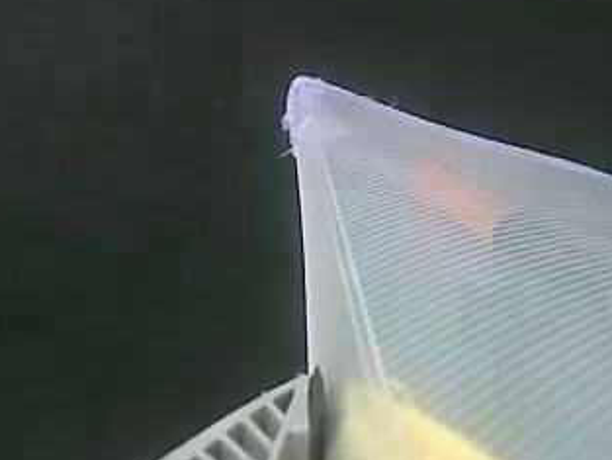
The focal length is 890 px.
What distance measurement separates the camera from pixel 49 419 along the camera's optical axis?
31.5cm

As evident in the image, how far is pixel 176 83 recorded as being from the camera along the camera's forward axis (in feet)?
1.119

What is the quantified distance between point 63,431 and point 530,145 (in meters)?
0.197

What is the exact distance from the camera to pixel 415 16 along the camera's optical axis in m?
0.346

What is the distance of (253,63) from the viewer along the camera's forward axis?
0.342 m

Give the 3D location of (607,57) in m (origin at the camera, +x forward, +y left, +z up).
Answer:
(0.341, -0.118, 0.068)

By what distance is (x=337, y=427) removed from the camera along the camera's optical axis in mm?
124

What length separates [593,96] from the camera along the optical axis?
33.8 cm

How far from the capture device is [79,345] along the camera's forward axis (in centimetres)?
32.0

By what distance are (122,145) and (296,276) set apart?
80mm

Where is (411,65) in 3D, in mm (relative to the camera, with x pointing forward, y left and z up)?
(342, -41, 64)

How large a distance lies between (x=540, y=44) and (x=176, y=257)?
6.37 inches

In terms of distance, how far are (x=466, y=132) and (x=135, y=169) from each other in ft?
0.404

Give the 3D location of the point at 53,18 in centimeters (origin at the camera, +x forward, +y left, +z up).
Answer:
(34.7, 9.3, 7.9)

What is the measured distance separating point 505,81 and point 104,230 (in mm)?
160

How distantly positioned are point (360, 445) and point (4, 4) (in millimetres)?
285

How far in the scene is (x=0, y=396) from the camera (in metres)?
0.316

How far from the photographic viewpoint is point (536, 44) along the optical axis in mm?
343
